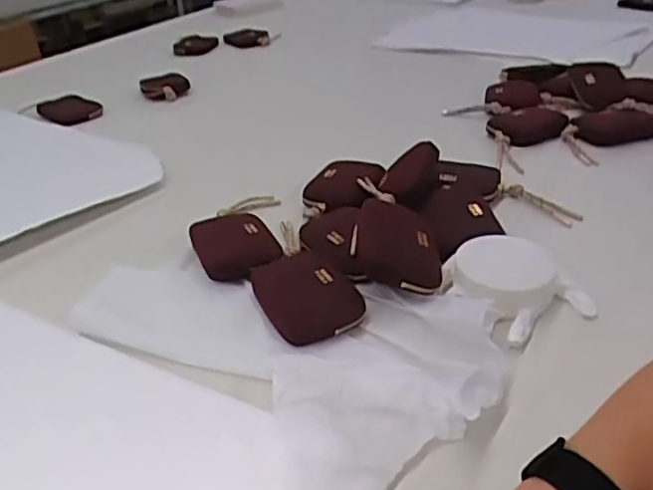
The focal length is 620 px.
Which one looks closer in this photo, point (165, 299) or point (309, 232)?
point (165, 299)

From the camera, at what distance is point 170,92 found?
1236 mm

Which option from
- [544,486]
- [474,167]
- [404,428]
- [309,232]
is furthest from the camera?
[474,167]

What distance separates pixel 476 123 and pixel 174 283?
64.4cm

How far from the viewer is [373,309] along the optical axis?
1.932ft

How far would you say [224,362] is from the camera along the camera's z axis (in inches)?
21.35

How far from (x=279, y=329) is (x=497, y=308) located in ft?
0.649

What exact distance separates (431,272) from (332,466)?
9.51 inches

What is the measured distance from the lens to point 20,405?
0.504 metres

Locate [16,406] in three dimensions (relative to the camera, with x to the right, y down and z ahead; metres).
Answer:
(-0.252, 0.131, 0.506)

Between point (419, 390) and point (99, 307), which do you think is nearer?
point (419, 390)

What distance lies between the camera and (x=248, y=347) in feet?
1.811

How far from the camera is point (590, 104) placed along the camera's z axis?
106.0cm

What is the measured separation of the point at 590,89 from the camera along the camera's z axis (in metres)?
1.019

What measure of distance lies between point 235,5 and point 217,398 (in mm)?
1984

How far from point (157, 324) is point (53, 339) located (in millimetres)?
93

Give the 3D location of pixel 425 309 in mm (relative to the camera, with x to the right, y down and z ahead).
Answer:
(90, 58, 565)

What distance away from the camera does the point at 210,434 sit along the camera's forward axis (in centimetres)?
45.6

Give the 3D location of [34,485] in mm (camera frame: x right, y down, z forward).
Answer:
(-207, 170, 442)

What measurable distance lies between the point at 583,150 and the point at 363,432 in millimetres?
598

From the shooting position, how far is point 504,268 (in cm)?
63.2

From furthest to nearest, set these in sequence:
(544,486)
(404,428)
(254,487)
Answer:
1. (404,428)
2. (254,487)
3. (544,486)

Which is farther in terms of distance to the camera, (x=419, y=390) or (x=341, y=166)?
(x=341, y=166)
